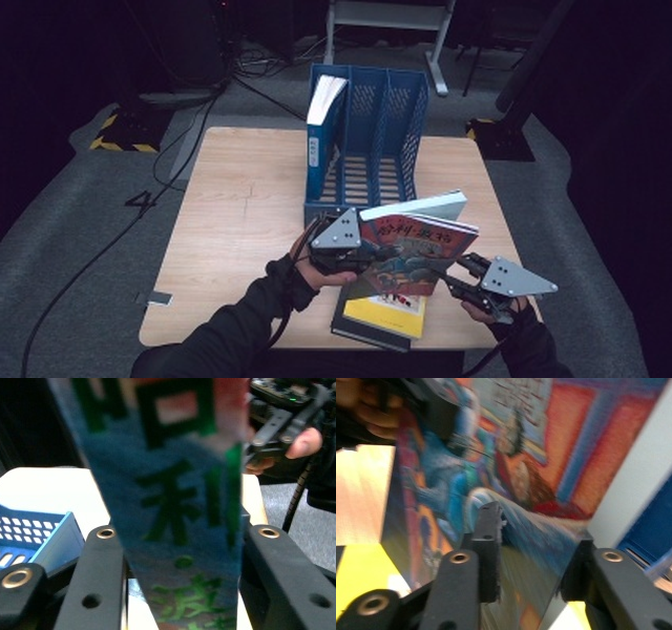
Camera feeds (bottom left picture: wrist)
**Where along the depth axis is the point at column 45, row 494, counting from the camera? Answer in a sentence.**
Relative to the camera, the point at column 45, row 494 sits at a depth of 0.472 meters.

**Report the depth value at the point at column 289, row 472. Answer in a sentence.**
In this image, the depth of the point at column 289, row 472 is roughly 0.295 meters.

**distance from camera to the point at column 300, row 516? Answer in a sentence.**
From where the picture was taken, the point at column 300, row 516 is about 1.252 meters away.

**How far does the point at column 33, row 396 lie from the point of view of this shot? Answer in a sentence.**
The range from the camera to the point at column 33, row 396 is 1.176 meters.

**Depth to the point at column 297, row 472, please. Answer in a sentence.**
Seen from the camera, the point at column 297, row 472 lies at a depth of 0.299 meters.

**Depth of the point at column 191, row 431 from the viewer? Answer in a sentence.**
Relative to the camera, the point at column 191, row 431 sits at a depth of 0.045 meters.

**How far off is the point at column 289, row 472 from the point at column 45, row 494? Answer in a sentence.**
The distance separating the point at column 45, row 494 and the point at column 289, row 472 is roughly 0.451 meters.

